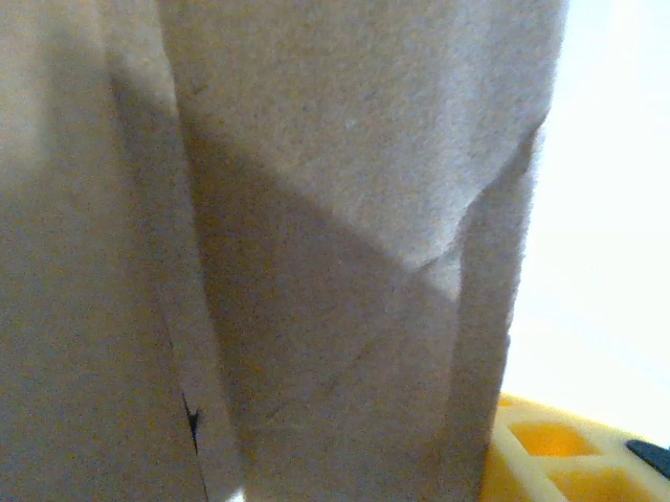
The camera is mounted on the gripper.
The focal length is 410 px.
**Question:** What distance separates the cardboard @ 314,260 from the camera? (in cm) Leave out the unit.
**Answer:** 6.3

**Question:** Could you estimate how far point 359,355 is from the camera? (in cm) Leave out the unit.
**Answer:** 6.9

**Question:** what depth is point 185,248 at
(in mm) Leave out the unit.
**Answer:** 63

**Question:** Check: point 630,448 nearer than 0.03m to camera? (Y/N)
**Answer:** N.

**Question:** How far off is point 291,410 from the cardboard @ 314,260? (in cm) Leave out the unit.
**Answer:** 3.0

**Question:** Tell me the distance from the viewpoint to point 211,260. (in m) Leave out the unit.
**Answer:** 0.064

